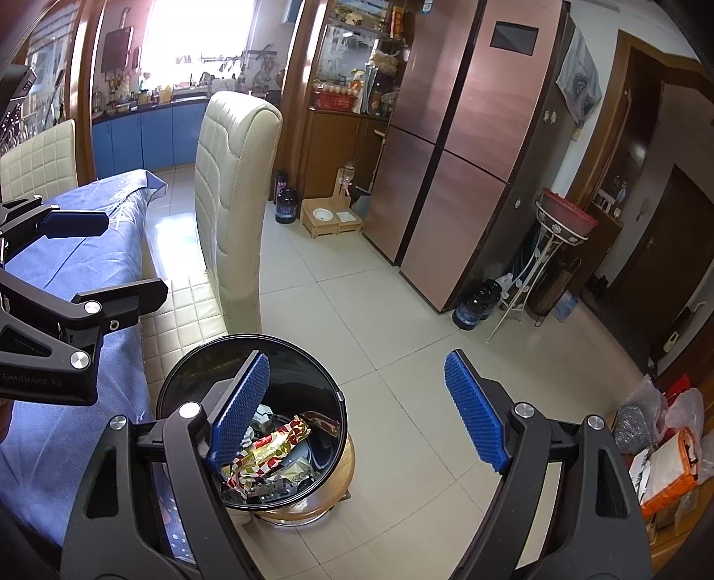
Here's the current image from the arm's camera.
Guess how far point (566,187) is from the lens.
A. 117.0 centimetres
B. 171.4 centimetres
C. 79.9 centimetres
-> A
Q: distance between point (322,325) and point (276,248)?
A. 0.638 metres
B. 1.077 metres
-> A
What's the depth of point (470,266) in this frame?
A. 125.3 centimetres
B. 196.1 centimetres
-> A
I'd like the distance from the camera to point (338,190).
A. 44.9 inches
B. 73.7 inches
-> B
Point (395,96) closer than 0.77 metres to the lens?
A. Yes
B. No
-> B
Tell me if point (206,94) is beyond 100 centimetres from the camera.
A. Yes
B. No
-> A
